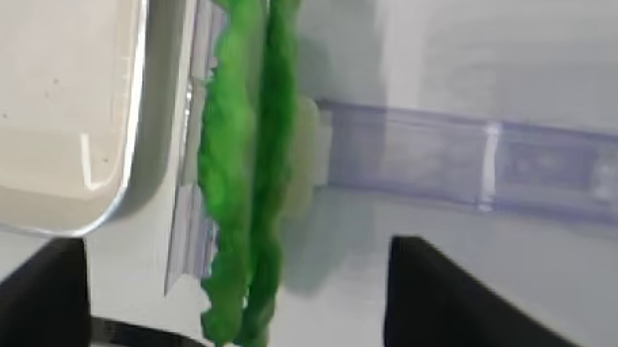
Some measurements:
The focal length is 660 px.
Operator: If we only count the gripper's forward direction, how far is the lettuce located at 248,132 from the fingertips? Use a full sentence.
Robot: The forward offset of the lettuce located at 248,132 from the gripper's fingertips along the gripper's axis is 2.5 cm.
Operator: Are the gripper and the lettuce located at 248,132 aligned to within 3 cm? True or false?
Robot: True
